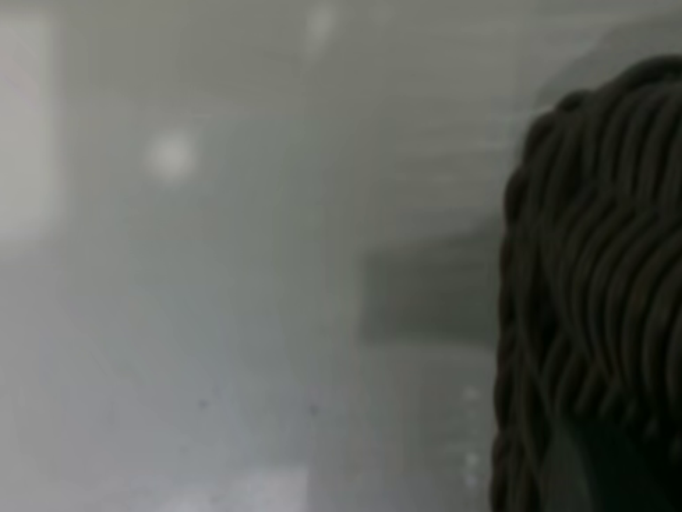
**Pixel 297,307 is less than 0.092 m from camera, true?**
no

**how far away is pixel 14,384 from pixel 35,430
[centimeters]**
Roughly 1.1 cm in a straight line.

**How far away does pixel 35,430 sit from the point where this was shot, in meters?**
Somewhere near 0.180 m.

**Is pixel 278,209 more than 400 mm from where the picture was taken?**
no

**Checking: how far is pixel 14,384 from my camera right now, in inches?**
Estimated at 7.0 in.

